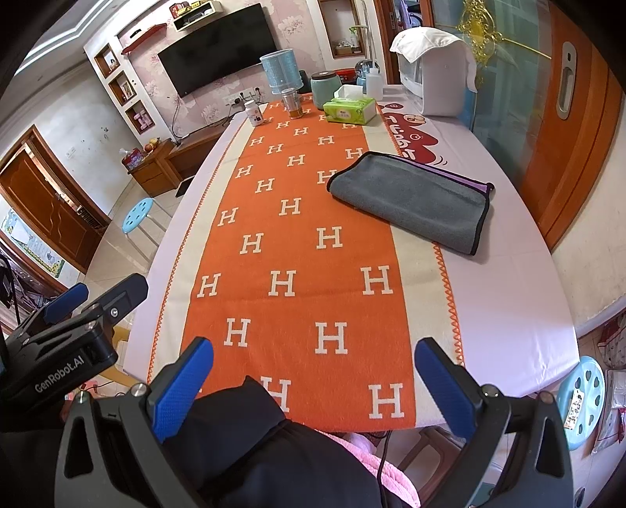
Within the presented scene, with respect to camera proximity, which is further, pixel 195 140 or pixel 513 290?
pixel 195 140

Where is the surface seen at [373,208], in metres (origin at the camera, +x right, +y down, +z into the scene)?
(0.105, -0.106, 0.403)

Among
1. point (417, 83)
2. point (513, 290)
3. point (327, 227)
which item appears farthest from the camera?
point (417, 83)

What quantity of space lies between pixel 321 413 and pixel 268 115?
3.216 feet

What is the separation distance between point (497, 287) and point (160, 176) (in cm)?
278.9

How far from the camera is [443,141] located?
0.50m

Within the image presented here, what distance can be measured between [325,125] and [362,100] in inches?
5.50

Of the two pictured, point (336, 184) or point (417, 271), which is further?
point (336, 184)

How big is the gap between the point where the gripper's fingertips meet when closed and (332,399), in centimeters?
19.7

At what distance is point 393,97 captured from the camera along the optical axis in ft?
2.29

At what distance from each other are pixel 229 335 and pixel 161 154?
248.6cm

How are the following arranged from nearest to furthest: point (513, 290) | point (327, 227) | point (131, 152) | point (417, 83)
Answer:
1. point (513, 290)
2. point (327, 227)
3. point (417, 83)
4. point (131, 152)

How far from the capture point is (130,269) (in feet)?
5.69

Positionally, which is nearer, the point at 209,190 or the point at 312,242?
the point at 312,242

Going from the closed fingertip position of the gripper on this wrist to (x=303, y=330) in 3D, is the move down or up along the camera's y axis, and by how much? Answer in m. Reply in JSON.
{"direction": "down", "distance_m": 0.051}

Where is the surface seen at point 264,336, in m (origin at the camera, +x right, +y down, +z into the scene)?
(-0.072, 0.101, 0.341)

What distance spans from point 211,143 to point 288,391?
2326mm

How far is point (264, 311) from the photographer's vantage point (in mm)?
363

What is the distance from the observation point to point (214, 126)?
198.4 centimetres

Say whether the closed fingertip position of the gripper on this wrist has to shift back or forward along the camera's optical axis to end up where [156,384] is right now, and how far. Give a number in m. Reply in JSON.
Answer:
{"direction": "back", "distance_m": 0.059}

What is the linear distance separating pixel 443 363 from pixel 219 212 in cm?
54.9

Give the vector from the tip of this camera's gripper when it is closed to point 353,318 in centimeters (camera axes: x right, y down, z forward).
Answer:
(5.4, 3.2, 19.7)

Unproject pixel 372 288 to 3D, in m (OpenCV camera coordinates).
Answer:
(0.087, 0.029, 0.343)

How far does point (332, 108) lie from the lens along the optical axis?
593 mm

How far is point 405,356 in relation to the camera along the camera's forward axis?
0.923 feet

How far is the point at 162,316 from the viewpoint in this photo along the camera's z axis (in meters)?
0.41

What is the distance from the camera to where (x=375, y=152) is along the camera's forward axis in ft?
1.60
